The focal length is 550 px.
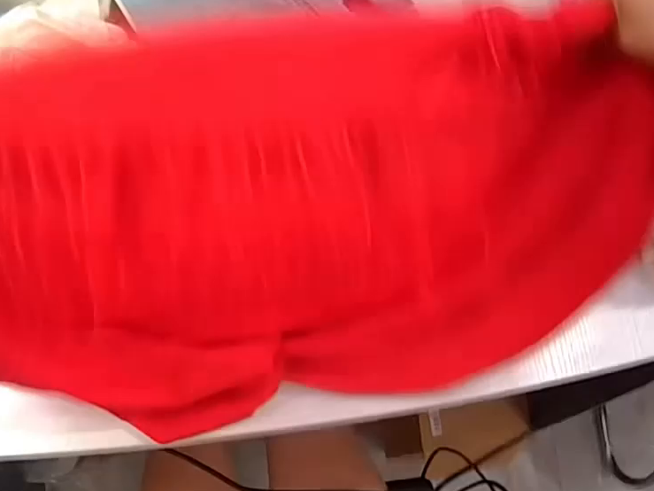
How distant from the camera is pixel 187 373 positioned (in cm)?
34.7

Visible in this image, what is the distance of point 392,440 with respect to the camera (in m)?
0.924

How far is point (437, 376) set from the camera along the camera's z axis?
0.392 m

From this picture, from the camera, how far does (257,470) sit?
1.987 feet

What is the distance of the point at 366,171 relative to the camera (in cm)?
28.7
